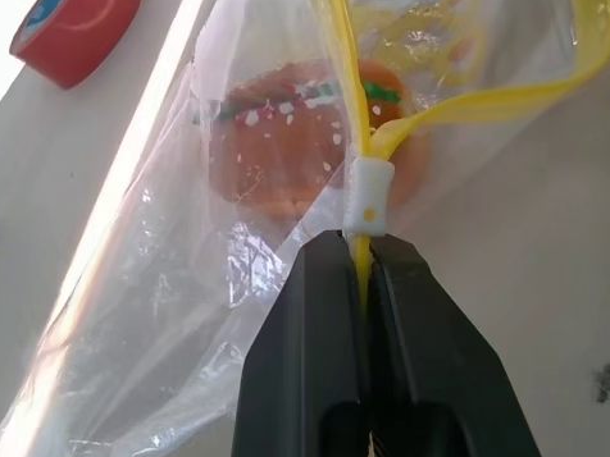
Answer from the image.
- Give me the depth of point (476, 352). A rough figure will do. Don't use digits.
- Sixty-seven millimetres.
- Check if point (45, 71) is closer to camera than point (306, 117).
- No.
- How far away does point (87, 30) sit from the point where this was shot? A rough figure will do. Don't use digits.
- Three hundred ninety-three millimetres.
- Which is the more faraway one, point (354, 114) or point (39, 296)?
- Point (39, 296).
